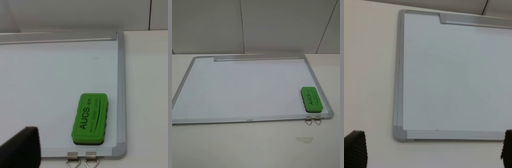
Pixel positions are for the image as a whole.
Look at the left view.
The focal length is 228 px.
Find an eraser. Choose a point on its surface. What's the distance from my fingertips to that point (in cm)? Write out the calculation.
Where the fingertips would meet: pixel (116, 135), depth ≈ 12.0 cm
Eraser: pixel (89, 118), depth ≈ 42.3 cm
Ahead = object depth − fingertip depth = 42.3 − 12.0 = 30.3 cm
Right of the fingertips ≈ -4.4 cm
Down from the fingertips ≈ 4.5 cm
Straight-line distance = √(ahead² + right² + down²) = √(30.3² + (-4.4)² + 4.5²) = 30.9 cm
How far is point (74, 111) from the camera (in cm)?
46.7
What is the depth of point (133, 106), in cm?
47.0
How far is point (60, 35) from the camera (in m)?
0.643
